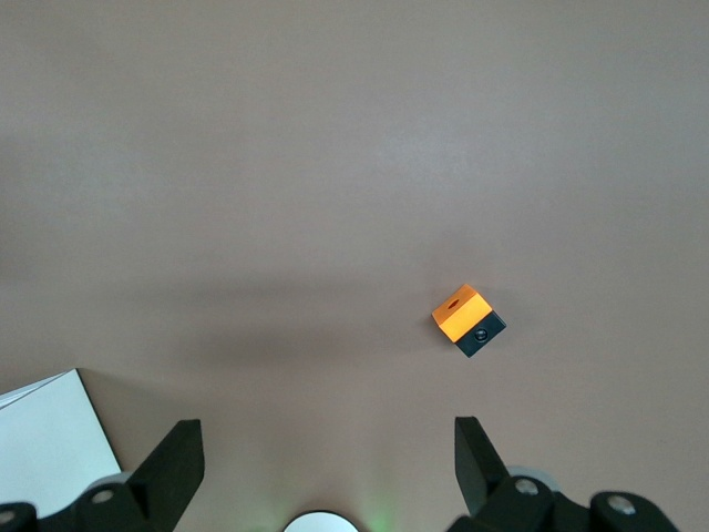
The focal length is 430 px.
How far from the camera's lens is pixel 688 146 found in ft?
2.038

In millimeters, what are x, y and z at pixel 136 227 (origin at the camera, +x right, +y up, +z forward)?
(-342, 62, 662)

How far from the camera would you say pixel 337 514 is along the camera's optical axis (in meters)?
0.724

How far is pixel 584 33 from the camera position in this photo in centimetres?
60.3

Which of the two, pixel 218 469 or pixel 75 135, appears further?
pixel 218 469

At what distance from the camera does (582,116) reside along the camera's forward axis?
0.620m

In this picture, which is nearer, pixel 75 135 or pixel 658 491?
pixel 75 135

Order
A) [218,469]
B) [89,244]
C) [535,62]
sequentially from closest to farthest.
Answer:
1. [535,62]
2. [89,244]
3. [218,469]

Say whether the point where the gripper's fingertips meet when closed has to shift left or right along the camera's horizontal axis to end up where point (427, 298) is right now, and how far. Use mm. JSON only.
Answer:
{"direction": "right", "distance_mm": 119}

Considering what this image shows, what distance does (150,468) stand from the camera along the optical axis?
4.59 inches

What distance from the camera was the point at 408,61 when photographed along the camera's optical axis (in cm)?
61.6

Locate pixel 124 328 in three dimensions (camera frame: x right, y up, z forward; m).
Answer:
(-0.374, -0.098, 0.686)

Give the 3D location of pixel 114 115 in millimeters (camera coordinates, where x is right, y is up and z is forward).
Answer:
(-364, 228, 638)

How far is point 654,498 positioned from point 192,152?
3.044 ft

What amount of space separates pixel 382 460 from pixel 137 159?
2.021 feet

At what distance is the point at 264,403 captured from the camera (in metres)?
0.699

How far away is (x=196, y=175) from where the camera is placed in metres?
0.648

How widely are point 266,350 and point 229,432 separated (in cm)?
15.7

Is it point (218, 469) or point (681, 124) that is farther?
point (218, 469)

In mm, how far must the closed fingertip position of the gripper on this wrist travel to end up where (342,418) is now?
567

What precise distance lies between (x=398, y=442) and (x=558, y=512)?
2.117ft

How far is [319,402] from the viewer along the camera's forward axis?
0.696 metres

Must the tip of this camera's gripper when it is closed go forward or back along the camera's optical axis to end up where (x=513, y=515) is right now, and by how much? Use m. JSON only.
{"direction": "back", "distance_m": 0.069}

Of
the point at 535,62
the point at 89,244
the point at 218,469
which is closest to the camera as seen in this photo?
the point at 535,62

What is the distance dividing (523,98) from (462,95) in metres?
0.088

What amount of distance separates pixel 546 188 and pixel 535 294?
160mm

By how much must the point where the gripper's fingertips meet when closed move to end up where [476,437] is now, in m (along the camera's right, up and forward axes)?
(0.047, 0.008, -0.034)
